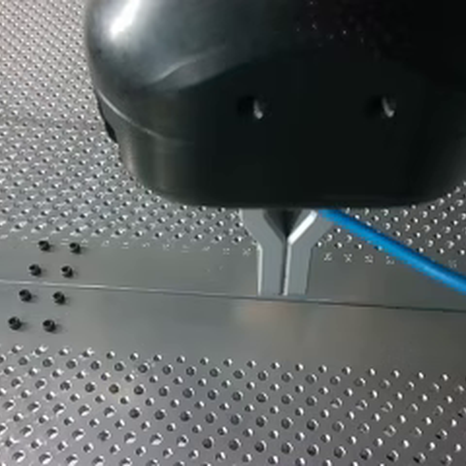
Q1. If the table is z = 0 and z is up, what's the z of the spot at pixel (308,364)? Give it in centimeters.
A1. 0.0

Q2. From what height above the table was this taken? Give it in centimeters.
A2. 43.9

